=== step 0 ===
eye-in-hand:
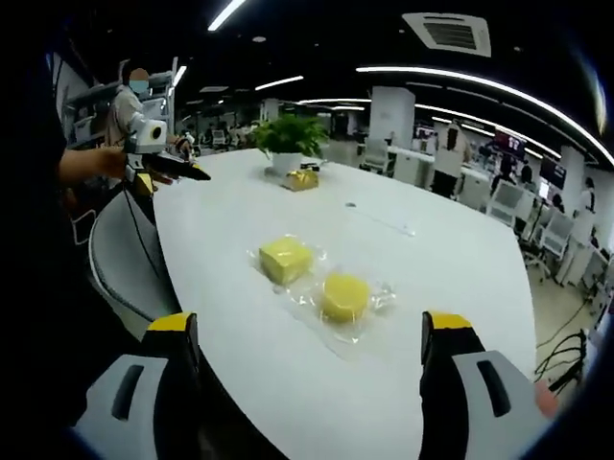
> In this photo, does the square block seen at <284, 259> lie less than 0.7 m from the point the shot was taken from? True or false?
True.
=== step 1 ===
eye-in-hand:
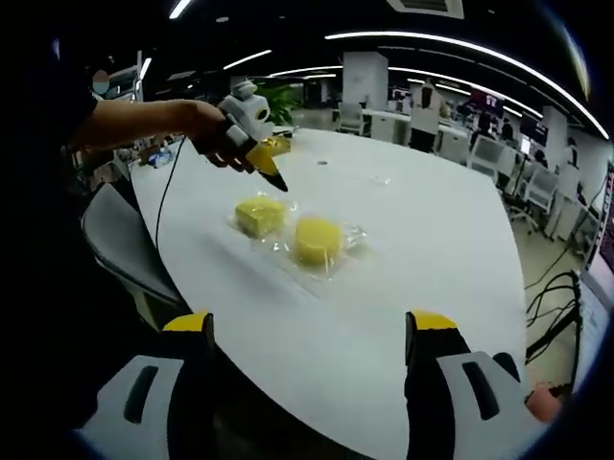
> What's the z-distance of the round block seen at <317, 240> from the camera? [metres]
0.318
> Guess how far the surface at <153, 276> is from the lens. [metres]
0.265
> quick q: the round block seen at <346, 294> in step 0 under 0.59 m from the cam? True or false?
True.
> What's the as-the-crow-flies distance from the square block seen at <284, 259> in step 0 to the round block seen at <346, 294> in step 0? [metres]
0.129
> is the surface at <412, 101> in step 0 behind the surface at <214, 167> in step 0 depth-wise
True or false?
True.
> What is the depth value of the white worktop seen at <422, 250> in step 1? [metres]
0.344
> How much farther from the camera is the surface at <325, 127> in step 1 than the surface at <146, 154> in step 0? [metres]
4.790
